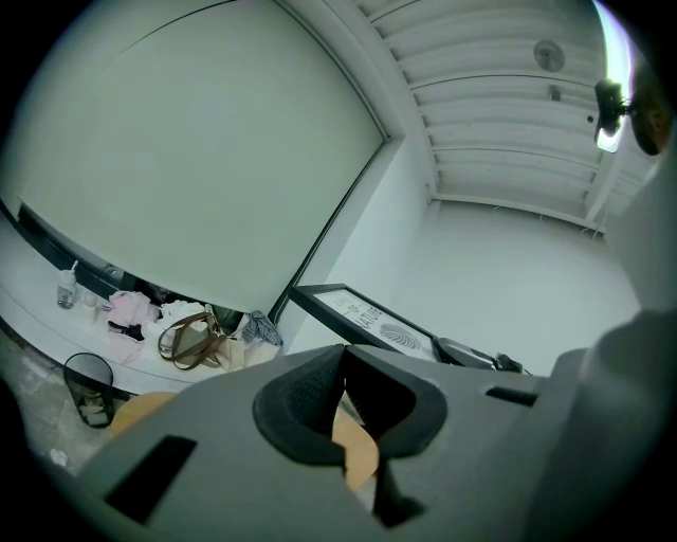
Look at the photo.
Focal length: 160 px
Question: Which object has the greater depth, point x=207, y=183 or point x=449, y=220?
(a) point x=207, y=183
(b) point x=449, y=220
Answer: b

Question: How do point x=462, y=363 and point x=397, y=232 compare, which is closer to the camera?
(a) point x=462, y=363
(b) point x=397, y=232
Answer: a

Question: Which would the camera see as farther away: point x=232, y=238 or point x=232, y=322?
(a) point x=232, y=322
(b) point x=232, y=238
Answer: a

Question: Give me the direct distance from point x=305, y=210 to point x=232, y=238.
(a) 80.4 cm
(b) 50.3 cm
(c) 128.4 cm
(d) 31.5 cm
Answer: b

Question: How far is point x=305, y=210 from where the picture was taken?
(a) 71.0 cm
(b) 103.8 cm
(c) 151.8 cm
Answer: b

Question: What's the distance between point x=449, y=220 and point x=207, y=183?
(a) 361.9 cm
(b) 171.4 cm
(c) 249.1 cm
Answer: c

